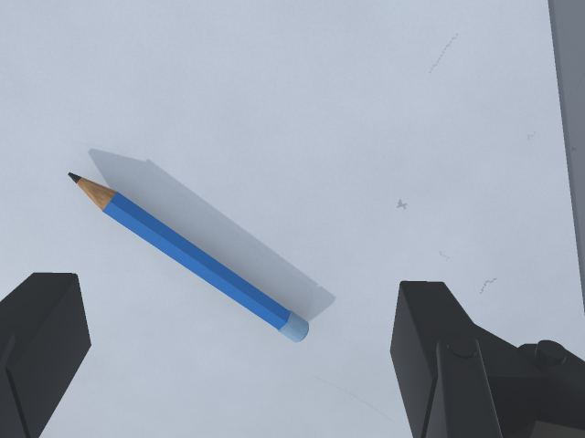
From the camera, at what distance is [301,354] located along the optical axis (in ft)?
0.662

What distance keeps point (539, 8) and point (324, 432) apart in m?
0.186

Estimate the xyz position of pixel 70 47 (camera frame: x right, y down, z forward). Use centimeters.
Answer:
(-6.6, -5.1, 14.7)

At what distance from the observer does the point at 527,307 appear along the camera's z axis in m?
0.195

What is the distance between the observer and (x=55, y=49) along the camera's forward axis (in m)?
0.147

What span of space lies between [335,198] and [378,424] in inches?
4.49

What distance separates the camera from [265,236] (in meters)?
0.177

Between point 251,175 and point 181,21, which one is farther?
point 251,175

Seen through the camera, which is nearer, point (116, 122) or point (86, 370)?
point (116, 122)

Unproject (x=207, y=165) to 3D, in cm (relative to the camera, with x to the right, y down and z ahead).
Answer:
(-2.8, -1.8, 16.4)

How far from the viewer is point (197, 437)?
22.1 centimetres

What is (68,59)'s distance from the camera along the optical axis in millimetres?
148

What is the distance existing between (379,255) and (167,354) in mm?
94

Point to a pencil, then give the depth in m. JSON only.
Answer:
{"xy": [193, 258], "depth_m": 0.170}

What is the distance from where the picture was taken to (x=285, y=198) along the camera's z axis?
17.1 cm

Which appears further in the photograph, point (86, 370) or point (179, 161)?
point (86, 370)

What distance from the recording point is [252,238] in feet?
0.581

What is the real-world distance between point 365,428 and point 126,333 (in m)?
0.113
